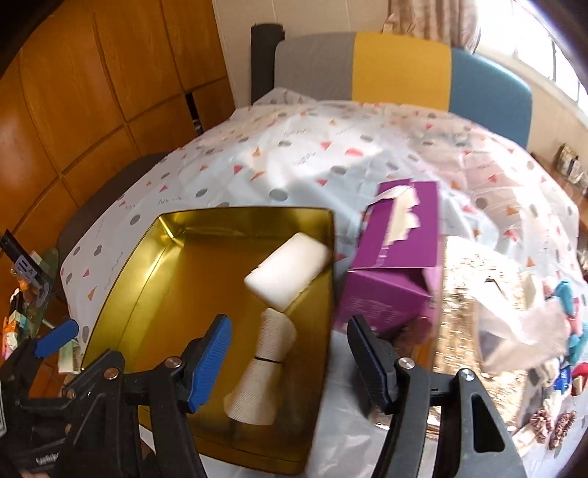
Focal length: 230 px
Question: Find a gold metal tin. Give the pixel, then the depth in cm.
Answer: x=125, y=274, 26.0 cm

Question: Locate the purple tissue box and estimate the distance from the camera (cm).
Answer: x=397, y=257, 12.3 cm

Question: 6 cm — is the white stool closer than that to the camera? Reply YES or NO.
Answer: Can't see any white stool

